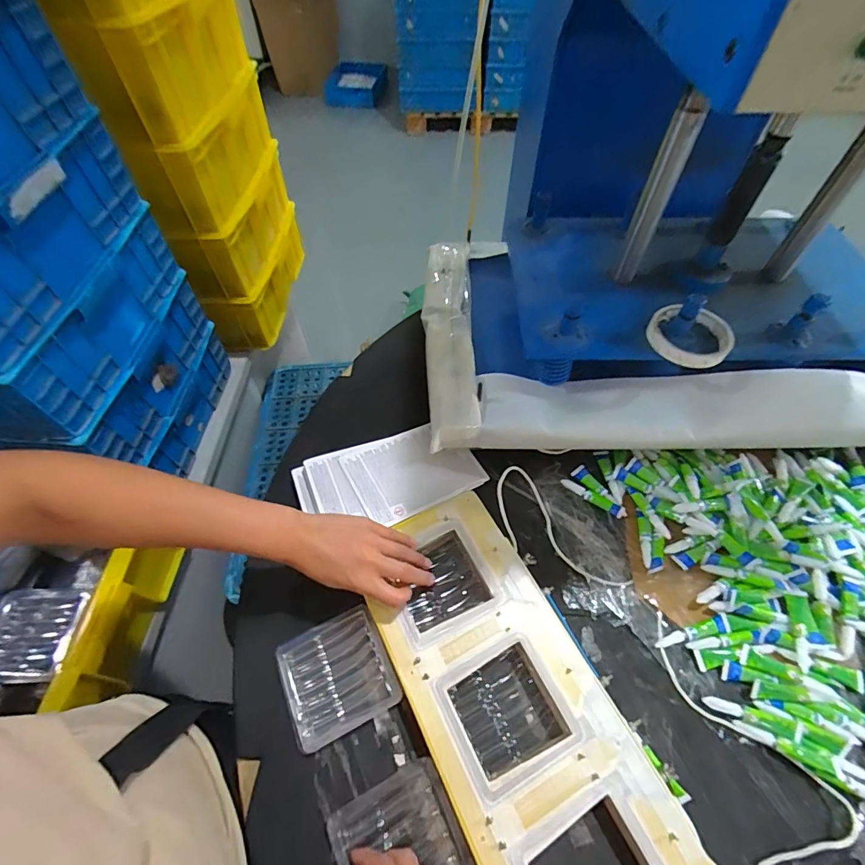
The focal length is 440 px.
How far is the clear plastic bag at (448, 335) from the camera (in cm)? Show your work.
Edges: (440, 244), (456, 448)
Real size ≈ 30.5 cm
Apparent size = √((456 − 440)² + (448 − 244)²) = 205 px
Distance = focal length × real size / apparent size = 440 × 30.5 / 205 = 65.5 cm
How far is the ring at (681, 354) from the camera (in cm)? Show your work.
Edges: (645, 336), (734, 336)
Real size ≈ 10.5 cm
Apparent size = 734 − 645 = 89 px
Distance = focal length × real size / apparent size = 440 × 10.5 / 89 = 51.9 cm
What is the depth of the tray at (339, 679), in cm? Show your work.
Edges: (287, 706), (388, 658)
Real size ≈ 11.6 cm
Apparent size = √((388 − 287)² + (706 − 658)²) = 112 px
Distance = focal length × real size / apparent size = 440 × 11.6 / 112 = 45.6 cm
